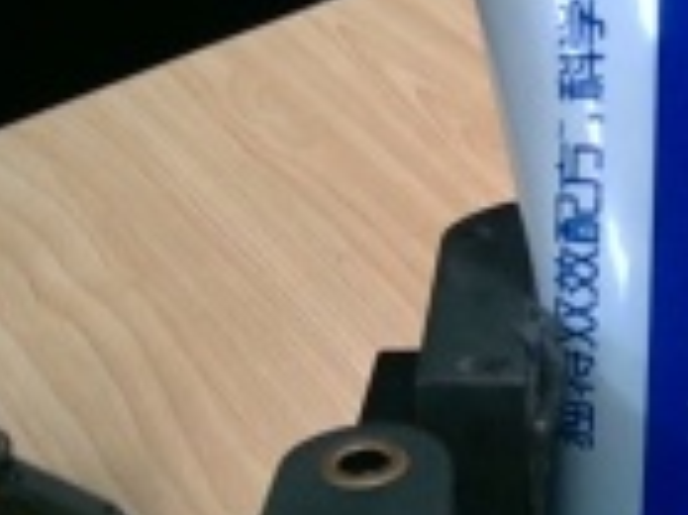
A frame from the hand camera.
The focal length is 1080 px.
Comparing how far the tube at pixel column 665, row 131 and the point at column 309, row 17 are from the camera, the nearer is the tube at pixel column 665, row 131.
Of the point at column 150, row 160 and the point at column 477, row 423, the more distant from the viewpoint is the point at column 150, row 160.
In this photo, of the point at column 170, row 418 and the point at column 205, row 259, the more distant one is the point at column 205, row 259.
